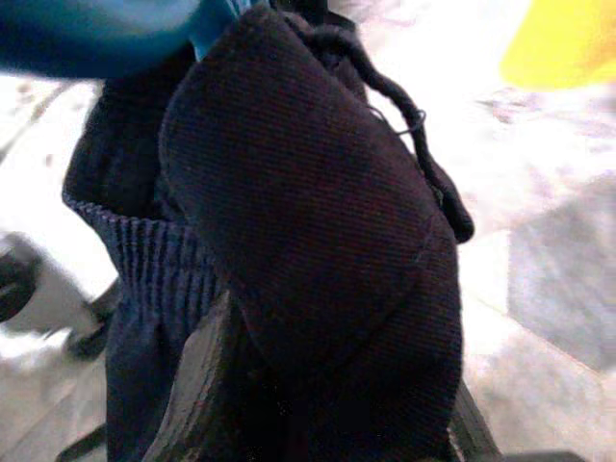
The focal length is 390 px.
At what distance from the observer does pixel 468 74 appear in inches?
33.07

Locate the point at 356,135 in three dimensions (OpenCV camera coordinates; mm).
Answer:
(7, -14, 60)

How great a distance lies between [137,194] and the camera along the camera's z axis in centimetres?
11.1

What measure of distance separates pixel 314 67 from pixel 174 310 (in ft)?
0.230

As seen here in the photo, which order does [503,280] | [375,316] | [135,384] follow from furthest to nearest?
[503,280] > [135,384] > [375,316]

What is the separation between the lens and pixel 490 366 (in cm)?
65.5

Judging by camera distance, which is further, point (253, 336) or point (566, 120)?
point (566, 120)

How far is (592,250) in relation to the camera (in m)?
0.714

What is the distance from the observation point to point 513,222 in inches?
28.84

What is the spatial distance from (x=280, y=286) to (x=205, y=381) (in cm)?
1.9

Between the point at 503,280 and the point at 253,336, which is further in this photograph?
the point at 503,280

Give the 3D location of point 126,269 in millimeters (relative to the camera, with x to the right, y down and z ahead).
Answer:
(-48, 11, 103)

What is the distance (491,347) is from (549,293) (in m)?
0.149

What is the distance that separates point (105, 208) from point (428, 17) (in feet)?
3.170

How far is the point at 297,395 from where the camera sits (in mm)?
62

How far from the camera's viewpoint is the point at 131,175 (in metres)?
0.110

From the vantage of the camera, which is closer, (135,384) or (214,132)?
(214,132)

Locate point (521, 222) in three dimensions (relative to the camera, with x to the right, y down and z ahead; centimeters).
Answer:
(40.0, -0.9, 73.2)

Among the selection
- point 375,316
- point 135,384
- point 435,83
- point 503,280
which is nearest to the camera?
point 375,316

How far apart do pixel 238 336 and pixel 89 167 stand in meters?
0.074

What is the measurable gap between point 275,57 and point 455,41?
0.955m

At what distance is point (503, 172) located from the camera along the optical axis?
2.515 ft

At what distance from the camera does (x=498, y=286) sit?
69.6 cm
